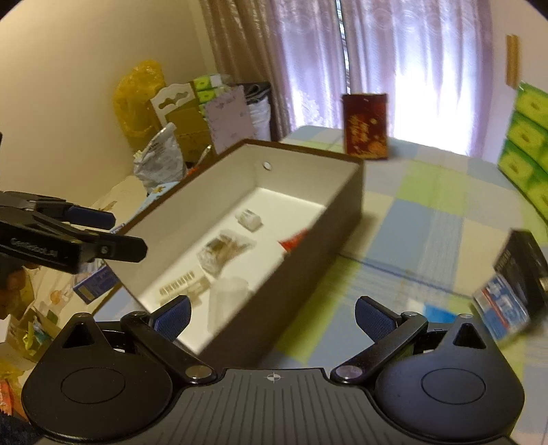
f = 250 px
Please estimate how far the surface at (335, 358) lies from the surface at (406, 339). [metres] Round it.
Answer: My estimate is 0.21 m.
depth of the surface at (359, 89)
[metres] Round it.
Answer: I'd estimate 1.23 m.
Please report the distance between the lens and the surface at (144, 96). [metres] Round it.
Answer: Roughly 1.13 m.
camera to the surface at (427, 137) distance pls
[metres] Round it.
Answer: The surface at (427, 137) sits about 1.17 m away.
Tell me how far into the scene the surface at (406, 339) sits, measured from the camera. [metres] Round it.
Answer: 0.07 m, roughly.
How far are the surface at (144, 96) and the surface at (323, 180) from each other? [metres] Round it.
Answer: 1.25 m
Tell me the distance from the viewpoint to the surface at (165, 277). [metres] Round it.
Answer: Approximately 0.38 m.
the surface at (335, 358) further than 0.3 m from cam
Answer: Nope
